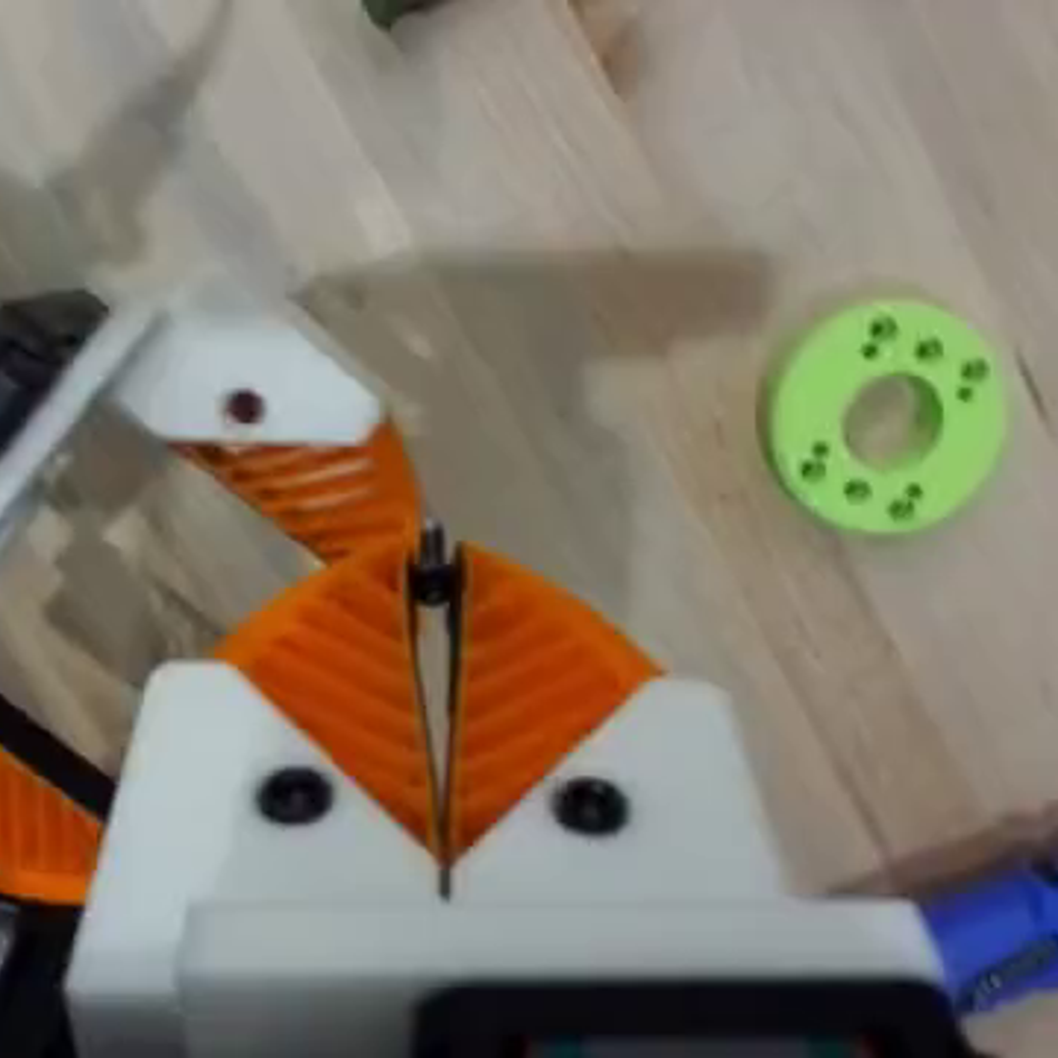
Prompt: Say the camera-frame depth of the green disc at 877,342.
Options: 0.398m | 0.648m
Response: 0.398m

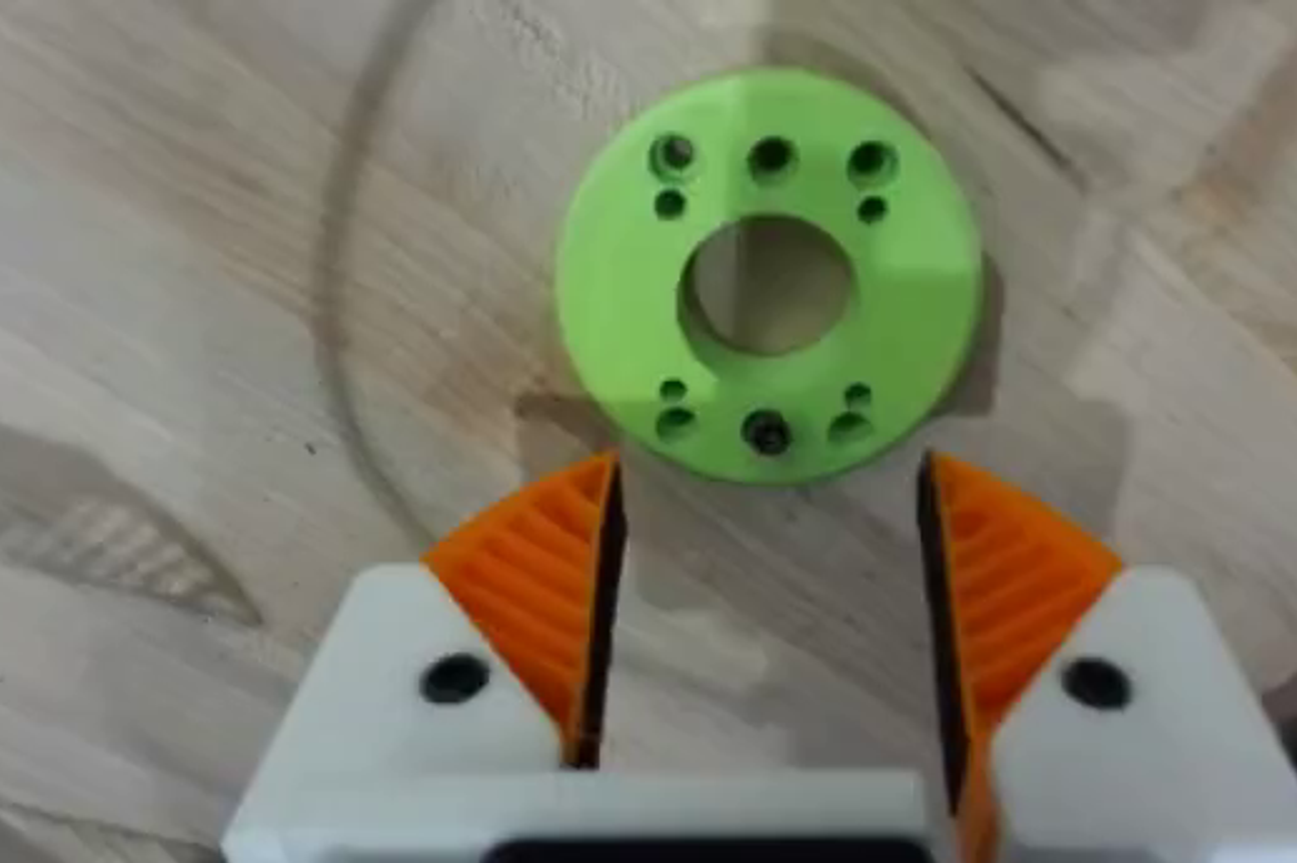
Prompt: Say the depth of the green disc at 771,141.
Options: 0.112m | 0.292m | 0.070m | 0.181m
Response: 0.181m

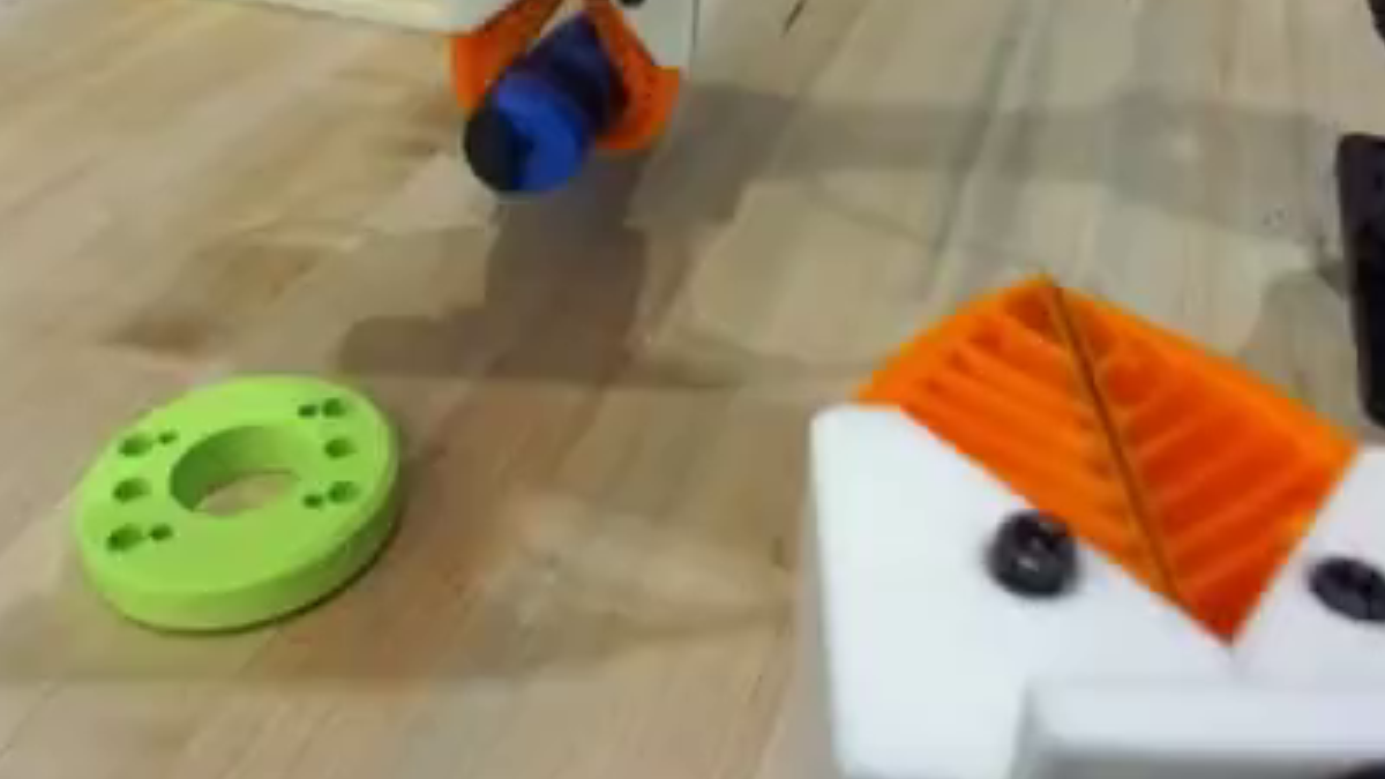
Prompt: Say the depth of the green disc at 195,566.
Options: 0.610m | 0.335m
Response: 0.335m

